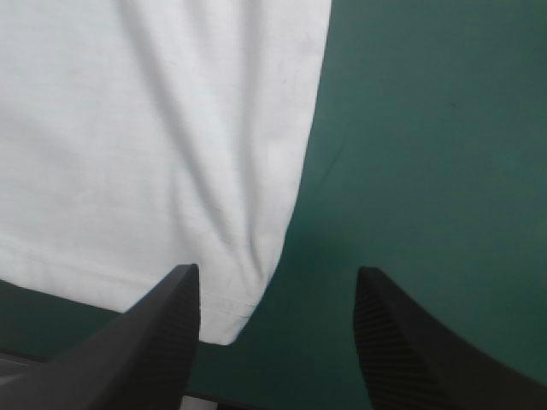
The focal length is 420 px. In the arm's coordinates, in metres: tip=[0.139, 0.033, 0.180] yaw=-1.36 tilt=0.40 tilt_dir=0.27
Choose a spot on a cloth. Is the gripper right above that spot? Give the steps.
Cloth: pixel (156, 117)
Where the gripper would land: (279, 254)
Gap right in the picture ≈ -0.066 m
Gap up in the picture ≈ 0.071 m
Picture right, in the arm's axes = (cos(yaw), sin(yaw)) = (cos(-1.36), sin(-1.36)) = (0.209, -0.978)
Picture up, in the arm's axes = (-sin(yaw), cos(yaw)) = (0.978, 0.209)
Move = gap right × picture right + gap up × picture up = -0.066 × (0.209, -0.978) + 0.071 × (0.978, 0.209) = (0.056, 0.079) m
Target = tip + move = (0.139, 0.033) + (0.056, 0.079) = (0.195, 0.112) m
Distance to move = √(0.056² + 0.079²) = 0.097 m
Lined up (within 0.02 m)? 0.097 ≥ 0.02, so no
